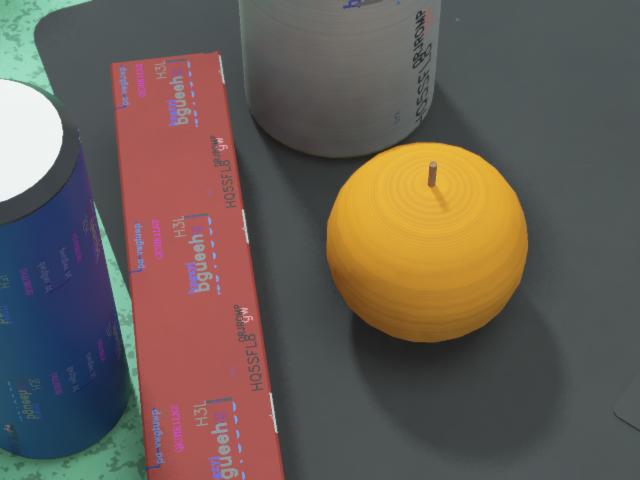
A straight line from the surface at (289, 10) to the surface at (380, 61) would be 39 millimeters long.
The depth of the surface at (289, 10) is 498 millimeters.
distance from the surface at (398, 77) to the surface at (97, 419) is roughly 163 millimeters
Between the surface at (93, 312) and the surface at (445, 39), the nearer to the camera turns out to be the surface at (93, 312).
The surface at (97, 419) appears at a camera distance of 474 millimeters.
